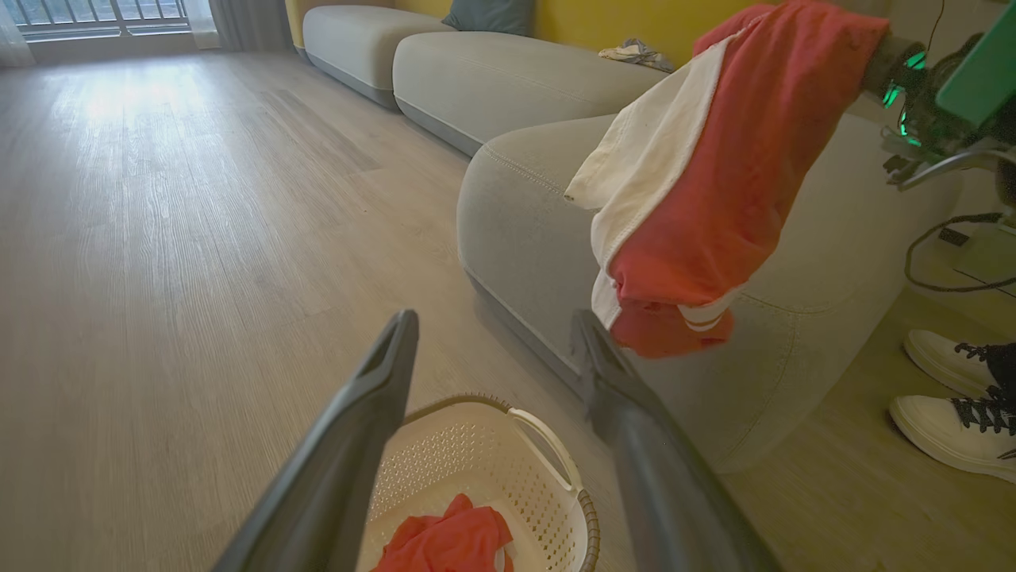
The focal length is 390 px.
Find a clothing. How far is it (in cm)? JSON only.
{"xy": [689, 177], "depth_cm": 20.9}
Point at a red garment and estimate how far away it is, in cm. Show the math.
Position in the image: (449, 543)
Edges: (395, 533), (509, 533)
Apparent size = 509 − 395 = 114 px
Physical size ≈ 13.1 cm
Distance from the camera = focal length × physical size / apparent size = 390 × 13.1 / 114 = 44.8 cm
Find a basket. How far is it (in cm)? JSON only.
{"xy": [463, 450], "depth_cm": 50.2}
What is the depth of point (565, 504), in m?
0.405
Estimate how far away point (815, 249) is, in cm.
39.7
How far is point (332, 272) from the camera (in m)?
0.865
